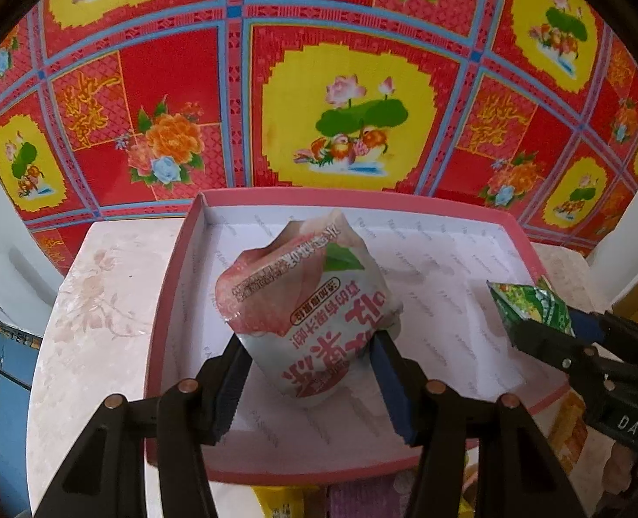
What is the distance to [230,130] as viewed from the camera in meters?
0.151

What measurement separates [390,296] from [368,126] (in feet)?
0.367

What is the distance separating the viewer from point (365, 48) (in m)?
0.115

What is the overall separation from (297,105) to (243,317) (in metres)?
0.126

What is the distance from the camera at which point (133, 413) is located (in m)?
0.059

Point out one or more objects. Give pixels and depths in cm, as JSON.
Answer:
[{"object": "pink-rimmed shallow box", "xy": [182, 247], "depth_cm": 14.6}]

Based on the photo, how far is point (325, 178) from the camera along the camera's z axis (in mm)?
189

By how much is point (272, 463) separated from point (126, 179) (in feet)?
0.713

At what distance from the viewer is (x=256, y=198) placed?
18.3 cm

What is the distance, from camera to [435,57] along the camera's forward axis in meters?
0.116

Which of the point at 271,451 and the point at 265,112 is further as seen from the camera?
the point at 265,112

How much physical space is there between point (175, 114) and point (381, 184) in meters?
0.156

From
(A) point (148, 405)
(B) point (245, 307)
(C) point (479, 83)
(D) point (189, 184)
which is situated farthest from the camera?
(D) point (189, 184)

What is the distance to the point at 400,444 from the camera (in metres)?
0.114

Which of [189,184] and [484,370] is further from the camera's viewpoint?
[189,184]

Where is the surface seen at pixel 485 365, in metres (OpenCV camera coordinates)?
(0.116, 0.072, 0.146)

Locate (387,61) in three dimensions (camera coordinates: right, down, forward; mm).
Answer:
(42, -117, 122)

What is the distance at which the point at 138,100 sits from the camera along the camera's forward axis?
117 mm
